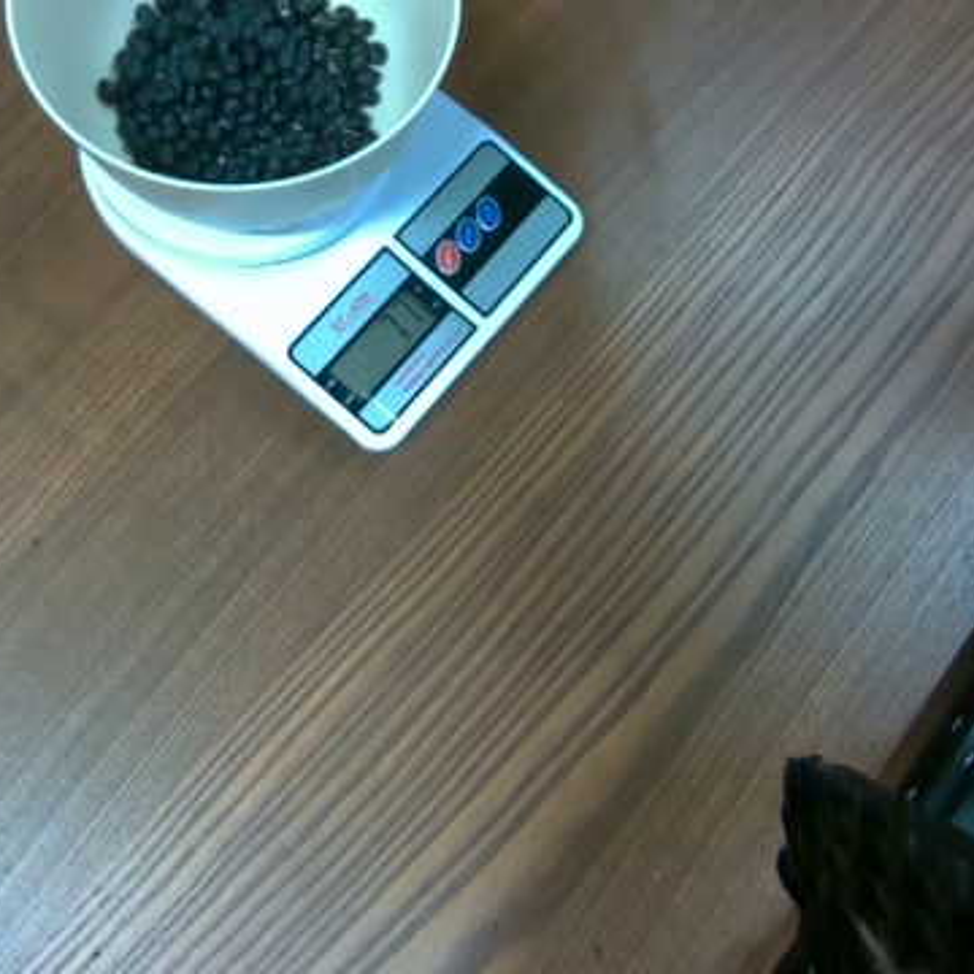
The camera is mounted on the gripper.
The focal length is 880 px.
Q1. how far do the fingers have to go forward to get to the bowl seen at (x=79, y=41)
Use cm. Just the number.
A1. 33.5

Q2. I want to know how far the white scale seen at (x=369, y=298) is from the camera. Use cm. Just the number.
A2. 38.4

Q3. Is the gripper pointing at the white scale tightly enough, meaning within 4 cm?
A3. yes

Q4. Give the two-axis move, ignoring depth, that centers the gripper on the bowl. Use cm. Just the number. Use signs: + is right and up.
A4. (-12.9, +8.0)

